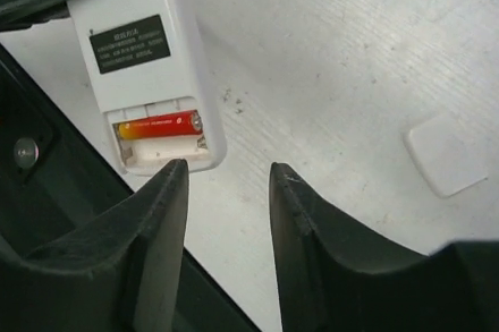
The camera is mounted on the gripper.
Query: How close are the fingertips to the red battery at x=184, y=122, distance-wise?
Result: 44 mm, roughly.
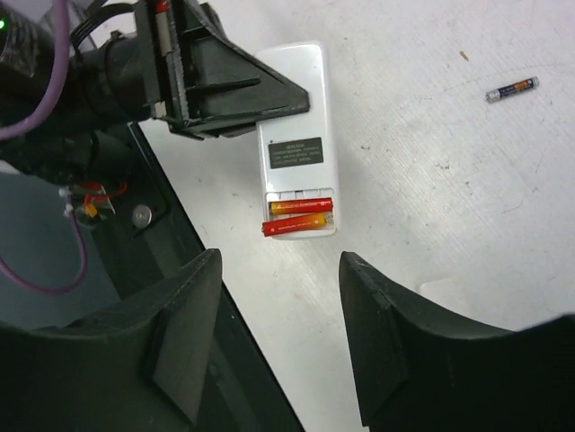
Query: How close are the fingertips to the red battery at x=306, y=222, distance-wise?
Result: 88 mm, roughly.
